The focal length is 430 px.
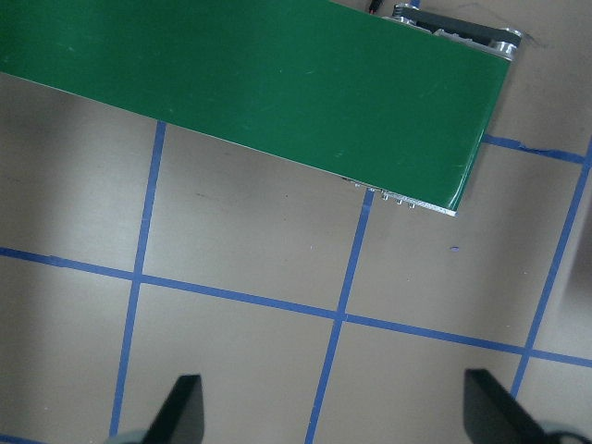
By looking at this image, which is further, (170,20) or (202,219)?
(202,219)

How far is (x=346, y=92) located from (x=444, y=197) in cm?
14.1

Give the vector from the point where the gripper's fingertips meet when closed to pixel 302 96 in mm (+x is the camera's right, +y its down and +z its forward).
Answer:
(-10, -177, 247)

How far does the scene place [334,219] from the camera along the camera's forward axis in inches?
19.65

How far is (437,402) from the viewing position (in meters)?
0.543

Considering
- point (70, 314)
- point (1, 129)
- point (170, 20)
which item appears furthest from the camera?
point (70, 314)

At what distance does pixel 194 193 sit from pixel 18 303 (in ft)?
0.824

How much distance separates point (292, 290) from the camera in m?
0.513

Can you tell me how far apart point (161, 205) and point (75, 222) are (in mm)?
102

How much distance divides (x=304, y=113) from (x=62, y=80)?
22.8 cm

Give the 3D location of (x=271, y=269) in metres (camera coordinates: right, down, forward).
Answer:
(-0.036, 0.060, 0.508)

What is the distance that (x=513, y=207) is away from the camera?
503 millimetres

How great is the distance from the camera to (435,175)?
421 millimetres

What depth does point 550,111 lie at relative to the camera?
1.592ft

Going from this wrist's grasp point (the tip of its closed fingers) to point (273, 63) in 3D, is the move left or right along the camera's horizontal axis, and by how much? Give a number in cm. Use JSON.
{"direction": "left", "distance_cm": 3.7}

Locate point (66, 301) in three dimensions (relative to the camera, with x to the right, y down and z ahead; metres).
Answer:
(-0.280, 0.098, 0.508)

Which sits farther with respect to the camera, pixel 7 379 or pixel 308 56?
pixel 7 379

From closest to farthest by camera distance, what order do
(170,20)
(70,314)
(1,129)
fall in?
(170,20)
(1,129)
(70,314)

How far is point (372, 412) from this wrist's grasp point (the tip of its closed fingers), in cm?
43.3

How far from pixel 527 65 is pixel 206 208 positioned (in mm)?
396

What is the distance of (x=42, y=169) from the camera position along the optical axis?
1.578 feet

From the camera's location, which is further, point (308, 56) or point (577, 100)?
point (577, 100)

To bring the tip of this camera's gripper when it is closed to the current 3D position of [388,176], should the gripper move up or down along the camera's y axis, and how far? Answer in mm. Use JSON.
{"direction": "up", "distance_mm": 102}

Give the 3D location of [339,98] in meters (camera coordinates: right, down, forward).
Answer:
(0.037, -0.115, 0.408)

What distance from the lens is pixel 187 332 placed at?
519 millimetres

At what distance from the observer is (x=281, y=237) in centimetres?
50.1

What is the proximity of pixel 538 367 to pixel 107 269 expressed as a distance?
1.787 feet
